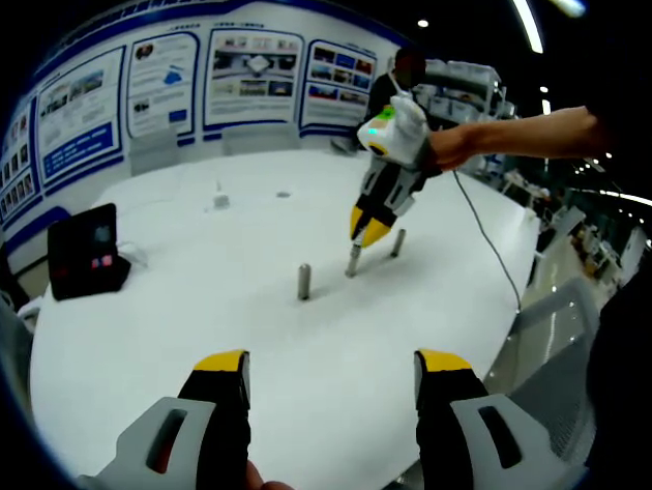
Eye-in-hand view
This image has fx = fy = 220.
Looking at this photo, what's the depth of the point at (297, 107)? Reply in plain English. The camera is separated from the point at (297, 107) by 198.4 cm.
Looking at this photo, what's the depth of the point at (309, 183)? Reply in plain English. The camera is separated from the point at (309, 183) by 67.5 cm.
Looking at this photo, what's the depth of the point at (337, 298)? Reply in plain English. The camera is separated from the point at (337, 298) by 30.7 cm.
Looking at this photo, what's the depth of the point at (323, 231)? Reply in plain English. The camera is separated from the point at (323, 231) by 45.0 cm.
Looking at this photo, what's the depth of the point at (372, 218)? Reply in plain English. The camera is separated from the point at (372, 218) by 28.8 cm.
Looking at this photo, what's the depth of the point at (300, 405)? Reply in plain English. The camera is separated from the point at (300, 405) by 17.8 cm.
